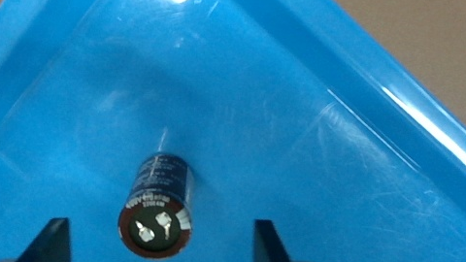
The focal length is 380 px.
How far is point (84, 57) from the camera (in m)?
0.186
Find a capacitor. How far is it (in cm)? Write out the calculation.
Pixel: (159, 202)
Edges: (123, 206), (186, 206)
Span in the image = 186 - 123 = 63 px
True span ≈ 2.6 cm
Distance from the camera = focal length × true span / span in the image = 380 × 2.6 / 63 = 15.7 cm
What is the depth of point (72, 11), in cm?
17.3
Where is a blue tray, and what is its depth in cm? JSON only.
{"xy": [16, 61], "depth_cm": 17.1}
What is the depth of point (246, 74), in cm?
18.5
